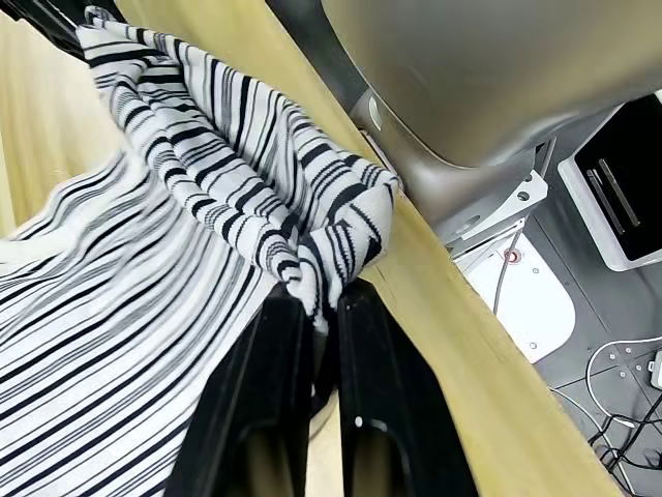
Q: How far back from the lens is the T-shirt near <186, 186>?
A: The camera is 14.2 cm from the T-shirt near <186, 186>.
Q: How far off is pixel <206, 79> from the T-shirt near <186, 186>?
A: Estimated: 5.6 cm.
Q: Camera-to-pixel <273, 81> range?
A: Roughly 22.7 cm from the viewpoint.
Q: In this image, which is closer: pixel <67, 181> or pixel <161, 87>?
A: Looks like pixel <161, 87>.
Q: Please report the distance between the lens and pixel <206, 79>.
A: It's 15.3 cm away.
